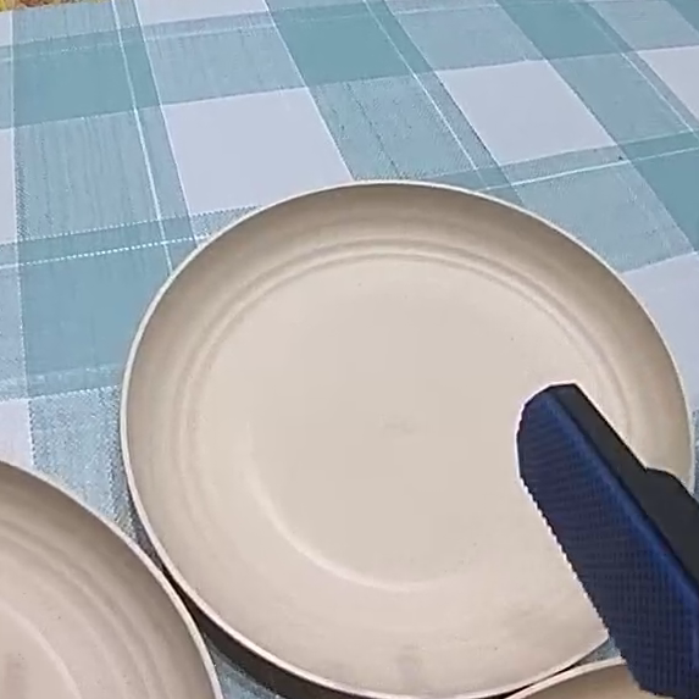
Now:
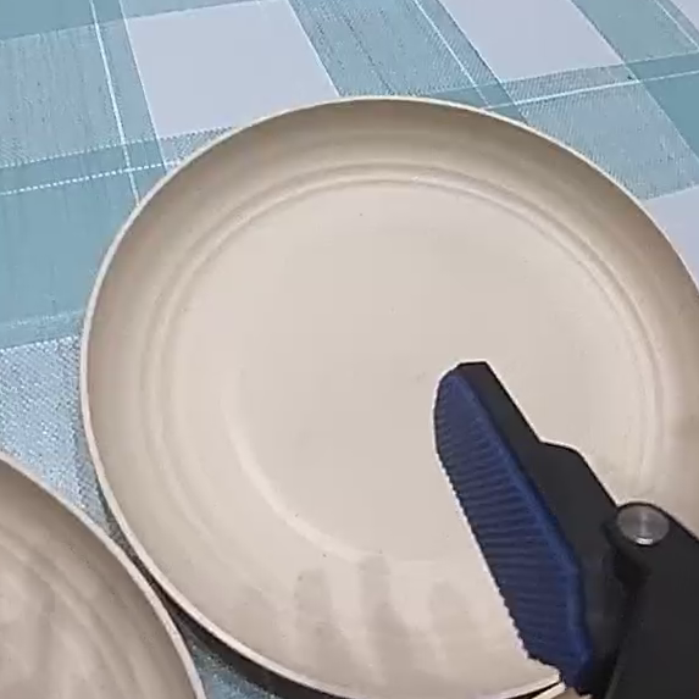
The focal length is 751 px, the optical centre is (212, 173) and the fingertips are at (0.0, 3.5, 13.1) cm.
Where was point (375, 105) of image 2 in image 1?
[382, 188]
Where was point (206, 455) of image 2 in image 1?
[229, 490]
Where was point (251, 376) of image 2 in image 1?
[269, 424]
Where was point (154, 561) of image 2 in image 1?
[184, 578]
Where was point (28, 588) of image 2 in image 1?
[68, 599]
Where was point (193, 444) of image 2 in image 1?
[217, 480]
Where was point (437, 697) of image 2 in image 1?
[423, 694]
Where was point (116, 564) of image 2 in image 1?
[150, 579]
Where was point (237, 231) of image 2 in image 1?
[258, 298]
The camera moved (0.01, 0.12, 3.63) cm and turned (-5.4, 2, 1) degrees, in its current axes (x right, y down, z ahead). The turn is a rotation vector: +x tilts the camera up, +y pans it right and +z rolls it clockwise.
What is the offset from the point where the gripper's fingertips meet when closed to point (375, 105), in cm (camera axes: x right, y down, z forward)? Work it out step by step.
Match in image 1: (382, 188)
Lens distortion: small
Corrected for the turn = (382, 188) rotated by (5.4, -2, -1) degrees = (355, 115)
Shift in x = 355 - 375 = -20 px
Pixels from centre = 355 - 212 = 143 px
Depth = (focal length * move right - pixels from centre * move ahead) / shift = (751 * 0.01 - 143 * 3.63) / (-20) = (7.51 - 519.09) / (-20) = -511.58 / (-20) = 25.6 cm
Right of the camera = (x - centre x) * depth / focal length = (375 - 212) * 25.6 / 751 = 5.6 cm
Down from the camera = (y - centre y) * depth / focal length = (105 - 173) * 25.6 / 751 = -2.3 cm
Offset = (right, down, depth) - fingertips = (5.6, -2.3, 25.6) - (0.0, 3.5, 13.1) = (5.6, -5.8, 12.5) cm
Would closing now pinch that exact spot? no
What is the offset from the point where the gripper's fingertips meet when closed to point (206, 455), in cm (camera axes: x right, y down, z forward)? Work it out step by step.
Match in image 1: (229, 490)
Lens distortion: too large to triangulate
Estimated depth ~ 20.2 cm
Right of the camera ~ -0.2 cm
Down from the camera ~ 8.0 cm
Offset = (right, down, depth) - fingertips = (-0.2, 8.0, 20.2) - (0.0, 3.5, 13.1) = (-0.2, 4.5, 7.1) cm
Would closing now pinch that exact spot? no
